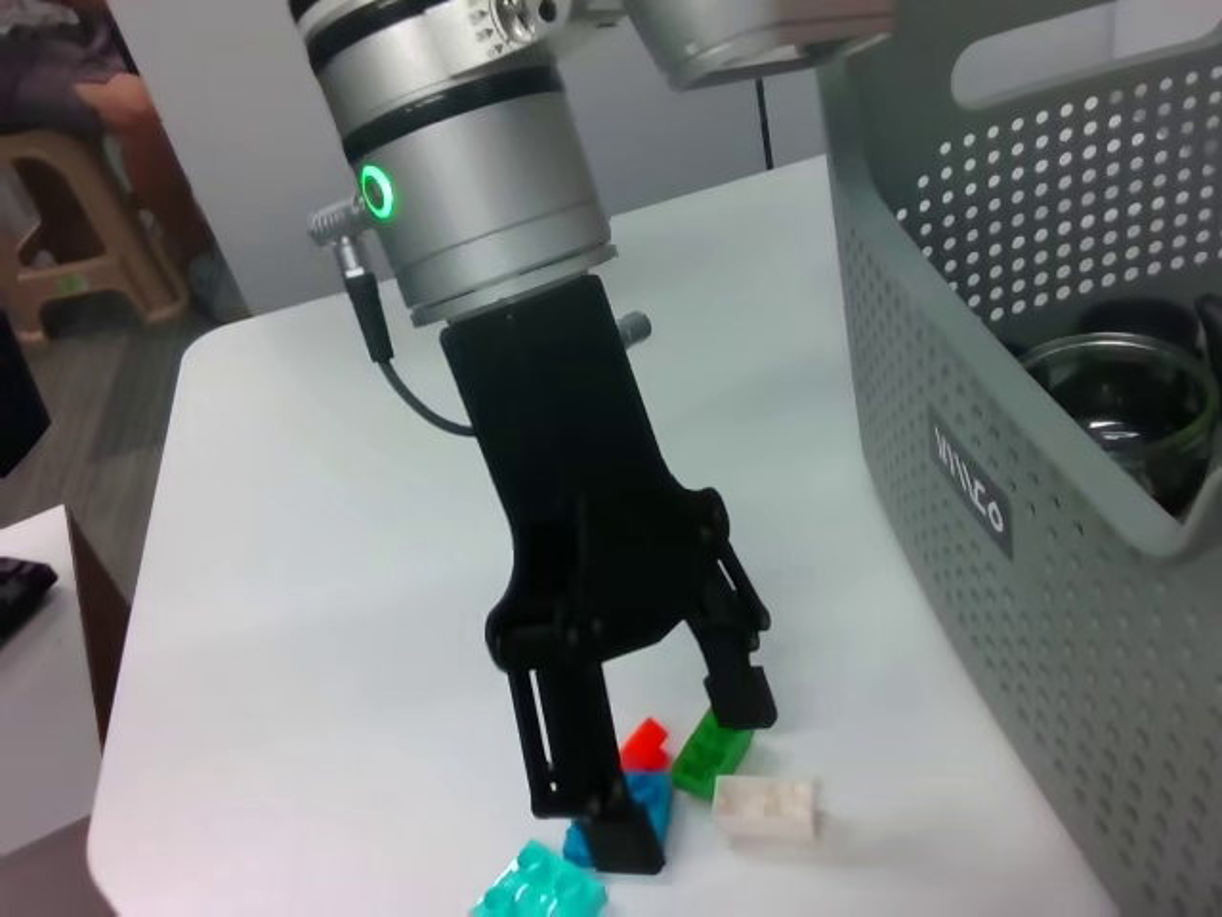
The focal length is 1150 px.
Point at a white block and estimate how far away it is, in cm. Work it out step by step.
Position in the image: (764, 809)
Edge pixels: (713, 809), (820, 809)
Size in pixels = 820 - 713 = 107 px
Physical size ~ 3.4 cm
Depth = focal length * physical size / size in pixels = 1150 * 3.4 / 107 = 36.5 cm
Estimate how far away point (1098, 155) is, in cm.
47.7
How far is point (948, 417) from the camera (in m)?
0.330
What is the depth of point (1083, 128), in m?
0.469
